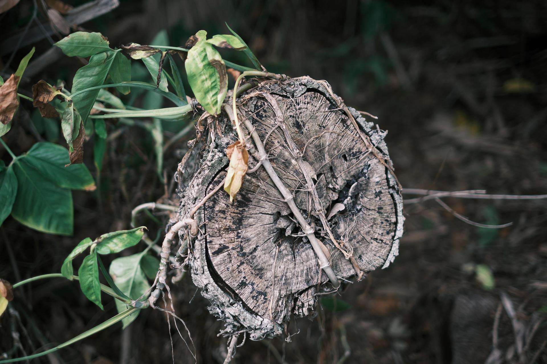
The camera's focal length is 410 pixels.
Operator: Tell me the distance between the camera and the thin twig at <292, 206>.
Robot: 29.9 centimetres
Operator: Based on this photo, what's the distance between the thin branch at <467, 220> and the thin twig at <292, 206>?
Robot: 23.3 centimetres
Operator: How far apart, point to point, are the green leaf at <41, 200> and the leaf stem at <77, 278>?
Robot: 10.1 centimetres
